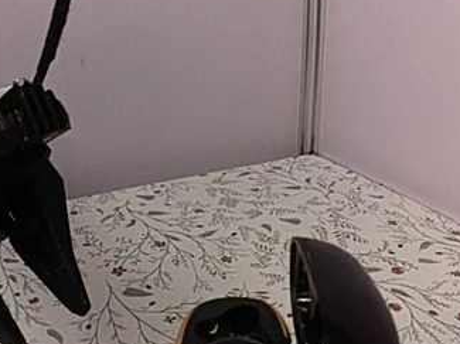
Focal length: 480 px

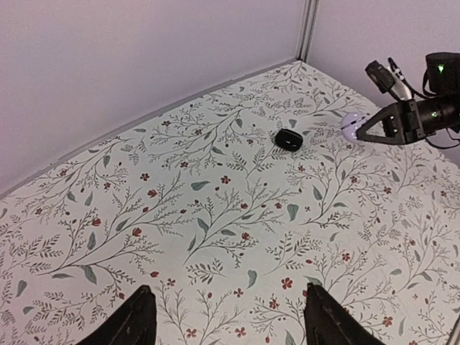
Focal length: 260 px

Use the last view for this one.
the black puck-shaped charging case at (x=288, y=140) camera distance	49.3cm
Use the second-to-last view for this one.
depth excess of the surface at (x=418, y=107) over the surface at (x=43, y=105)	53.2cm
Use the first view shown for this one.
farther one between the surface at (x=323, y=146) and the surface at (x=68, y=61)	the surface at (x=323, y=146)
